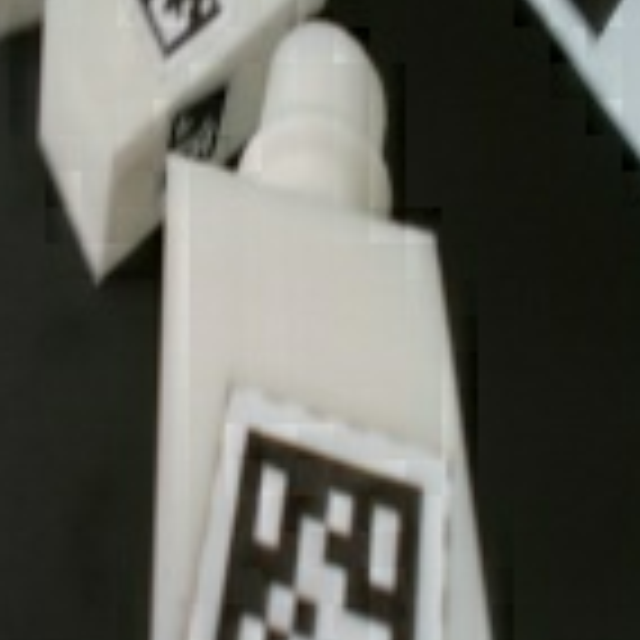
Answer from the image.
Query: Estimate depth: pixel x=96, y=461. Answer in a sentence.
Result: Pixel x=96, y=461 sits 197 mm from the camera.
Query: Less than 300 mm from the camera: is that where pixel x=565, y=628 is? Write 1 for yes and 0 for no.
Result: 1
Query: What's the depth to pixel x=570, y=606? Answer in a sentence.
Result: In this image, the depth of pixel x=570, y=606 is roughly 213 mm.
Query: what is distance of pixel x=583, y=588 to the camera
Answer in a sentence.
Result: Pixel x=583, y=588 has a depth from the camera of 215 mm.
